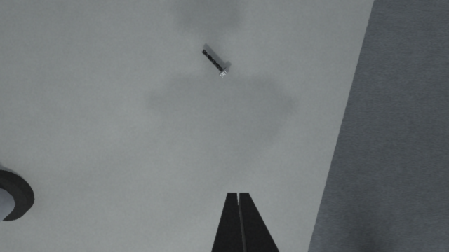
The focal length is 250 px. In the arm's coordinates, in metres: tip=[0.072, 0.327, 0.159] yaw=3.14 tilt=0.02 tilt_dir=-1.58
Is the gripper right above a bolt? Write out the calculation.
Bolt: pixel (217, 65)
Where the gripper would land: (222, 76)
Offset right in the image ≈ -0.009 m
Offset up in the image ≈ 0.013 m
Image right, in the arm's axes = (cos(yaw), sin(yaw)) = (cos(3.14), sin(3.14)) = (-1.000, 0.002)
Image up, in the arm's axes = (-sin(yaw), cos(yaw)) = (-0.002, -1.000)
Move = offset right · image right + offset up · image up = -0.009 · (-1.000, 0.002) + 0.013 · (-0.002, -1.000) = (0.009, -0.013) m
New position = tip + move = (0.072, 0.327) + (0.009, -0.013) = (0.081, 0.314) m
Length of the move = √(0.009² + (-0.013)²) = 0.016 m
Lined up (within 0.02 m)? 0.016 < 0.02, so yes
